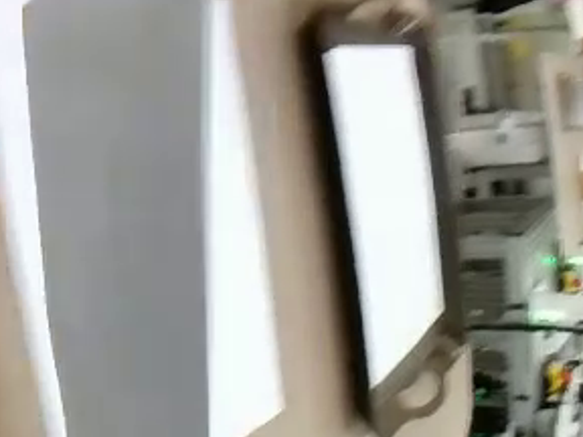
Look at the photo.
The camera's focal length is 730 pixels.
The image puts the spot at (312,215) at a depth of 22.7 inches.
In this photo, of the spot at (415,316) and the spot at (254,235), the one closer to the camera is the spot at (254,235).
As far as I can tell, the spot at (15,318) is 12.4 inches from the camera.
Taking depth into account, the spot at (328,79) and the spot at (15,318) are 14.2 inches apart.
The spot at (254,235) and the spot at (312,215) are 3.4 inches apart.
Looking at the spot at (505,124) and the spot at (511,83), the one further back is the spot at (511,83).
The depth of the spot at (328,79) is 23.5 inches.
